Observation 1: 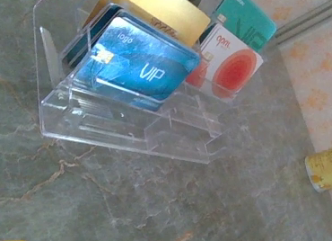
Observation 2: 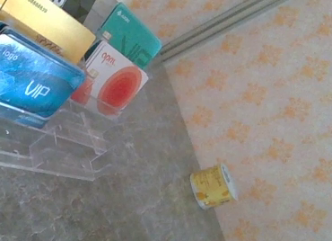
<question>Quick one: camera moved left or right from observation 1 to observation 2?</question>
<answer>Right</answer>
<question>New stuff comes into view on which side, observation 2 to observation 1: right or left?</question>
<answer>Left</answer>
